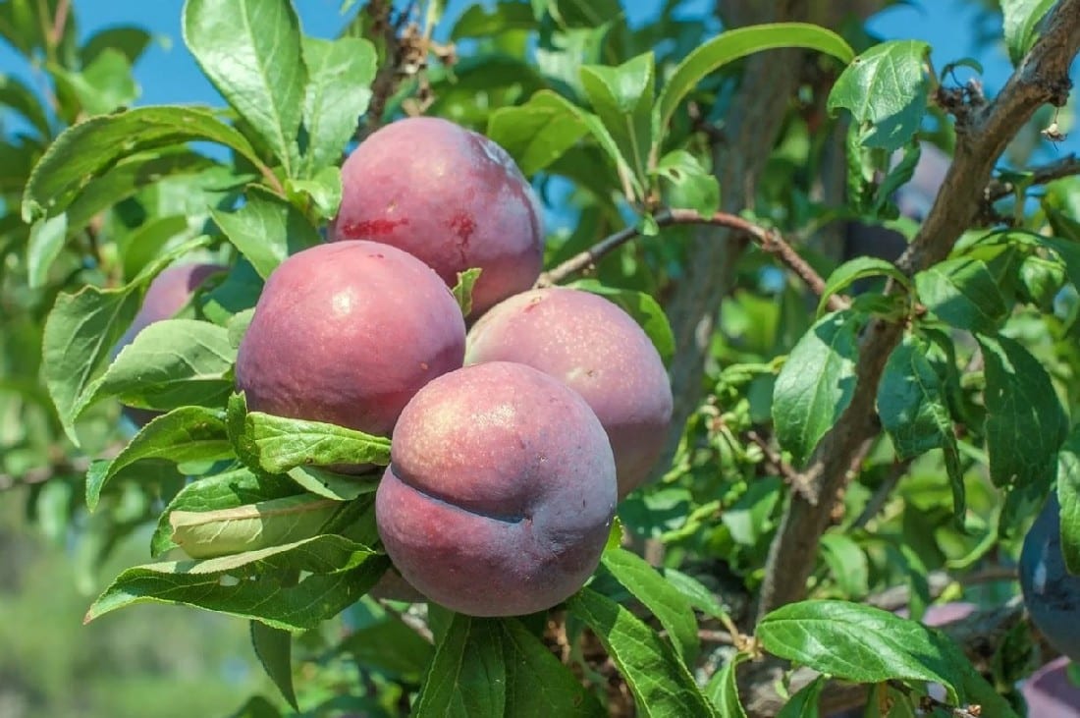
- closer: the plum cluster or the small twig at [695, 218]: The plum cluster.
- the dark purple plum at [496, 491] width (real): 5 cm.
